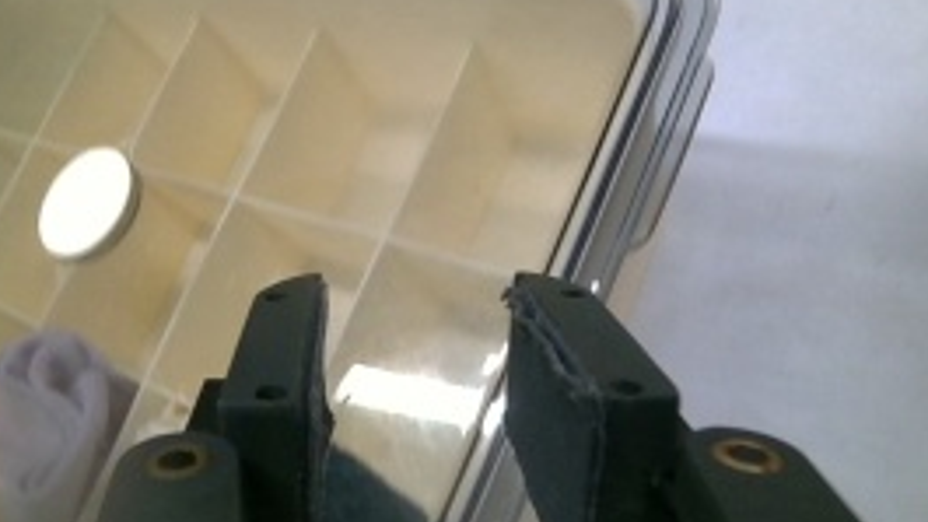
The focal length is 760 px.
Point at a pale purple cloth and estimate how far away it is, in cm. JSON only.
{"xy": [61, 397], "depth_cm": 22.0}
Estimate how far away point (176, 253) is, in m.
0.297
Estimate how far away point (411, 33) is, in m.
0.227
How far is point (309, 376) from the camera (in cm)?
8.0
